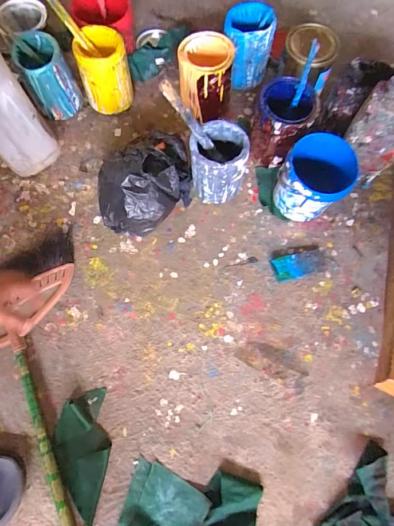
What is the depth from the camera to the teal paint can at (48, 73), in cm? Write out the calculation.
Edges: (25, 31), (67, 119)
True size across the line of sight ≈ 20.7 cm
Apparent size = √((67 - 25)² + (119 - 31)²) = 98 px
Focal length ≈ 340 px
Depth = focal length × true size / apparent size = 340 × 20.7 / 98 = 71.8 cm
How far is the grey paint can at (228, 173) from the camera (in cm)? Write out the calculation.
Edges: (219, 119), (219, 204)
True size across the line of sight ≈ 16.4 cm
Apparent size = 204 - 119 = 85 px
Depth = focal length × true size / apparent size = 340 × 16.4 / 85 = 65.6 cm
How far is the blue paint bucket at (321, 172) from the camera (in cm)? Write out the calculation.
Edges: (313, 133), (313, 219)
True size across the line of sight ≈ 16.7 cm
Apparent size = 219 - 133 = 86 px
Depth = focal length × true size / apparent size = 340 × 16.7 / 86 = 66.0 cm
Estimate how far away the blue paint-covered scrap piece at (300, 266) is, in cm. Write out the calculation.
Edges: (273, 272), (323, 258)
True size across the line of sight ≈ 10.1 cm
Apparent size = √((323 - 273)² + (272 - 258)²) = 52 px
Depth = focal length × true size / apparent size = 340 × 10.1 / 52 = 66.0 cm
